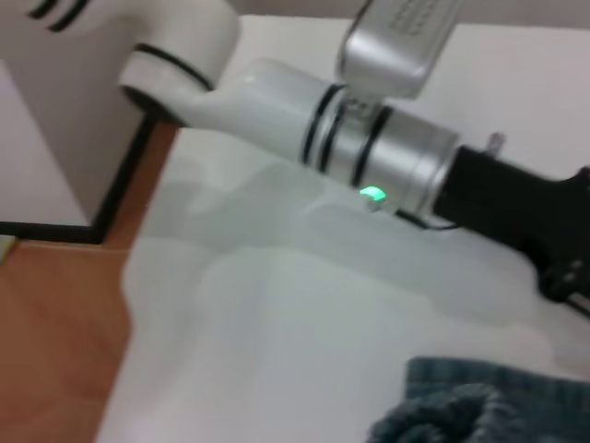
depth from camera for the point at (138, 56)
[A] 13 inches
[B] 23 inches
A

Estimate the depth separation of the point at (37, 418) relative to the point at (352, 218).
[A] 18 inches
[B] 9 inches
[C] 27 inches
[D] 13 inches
C

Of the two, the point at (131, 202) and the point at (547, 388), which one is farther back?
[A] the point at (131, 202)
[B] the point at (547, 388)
A

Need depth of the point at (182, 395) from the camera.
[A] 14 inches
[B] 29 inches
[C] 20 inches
A

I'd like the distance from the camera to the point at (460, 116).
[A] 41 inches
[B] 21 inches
B

